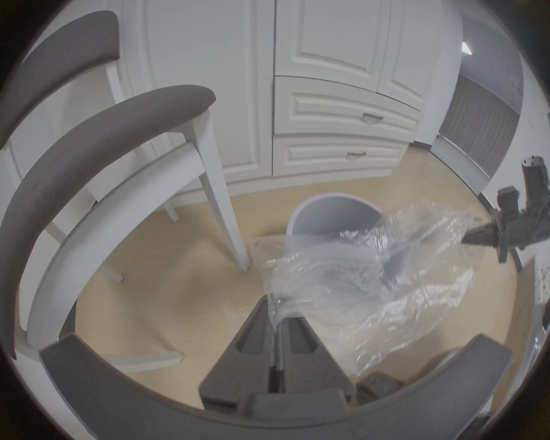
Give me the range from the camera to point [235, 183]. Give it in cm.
58.9 centimeters
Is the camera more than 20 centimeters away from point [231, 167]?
yes
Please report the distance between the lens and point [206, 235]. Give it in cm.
51.1 centimeters
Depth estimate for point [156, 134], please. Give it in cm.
8.1 centimeters
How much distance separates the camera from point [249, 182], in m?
0.606 meters
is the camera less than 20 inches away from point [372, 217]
yes
